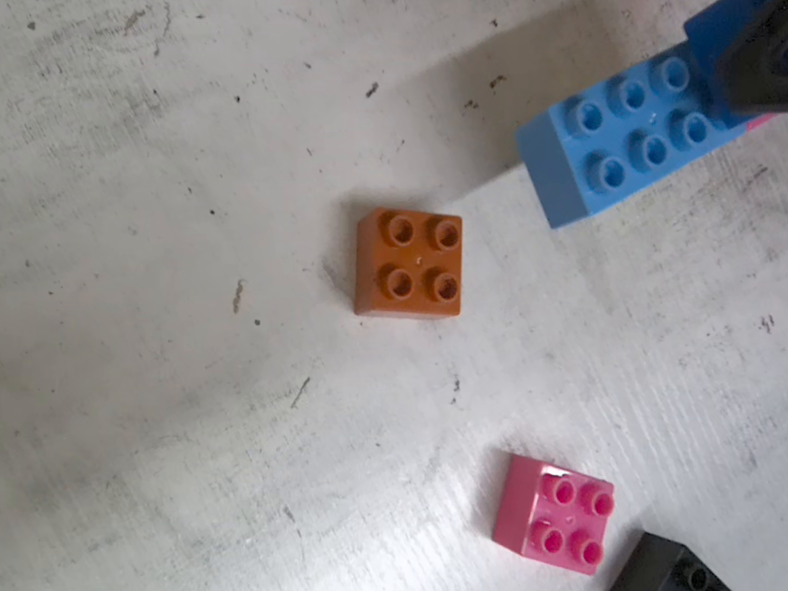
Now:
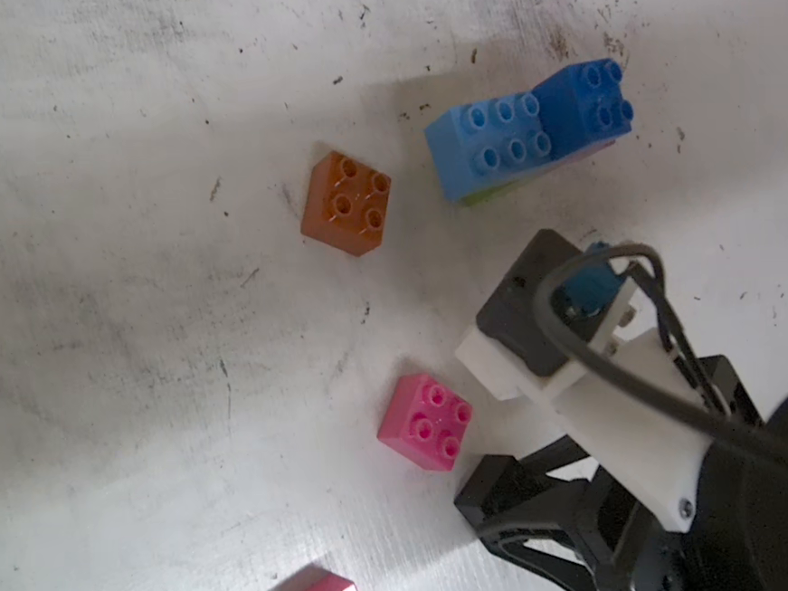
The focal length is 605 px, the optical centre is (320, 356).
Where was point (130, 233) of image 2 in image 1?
[147, 387]
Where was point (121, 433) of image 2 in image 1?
out of view
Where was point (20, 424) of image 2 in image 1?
out of view
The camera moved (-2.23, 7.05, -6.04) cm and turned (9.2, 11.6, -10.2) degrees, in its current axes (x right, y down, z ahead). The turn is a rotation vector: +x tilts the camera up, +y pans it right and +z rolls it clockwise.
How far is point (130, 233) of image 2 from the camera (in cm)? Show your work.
In image 1: (147, 387)
Lens distortion: small, but non-square pixels can throw off triangulation
Depth by eye ≈ 23.7 cm
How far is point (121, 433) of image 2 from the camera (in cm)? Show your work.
In image 1: out of view, so can't triangulate
Depth by eye ≈ 22.8 cm
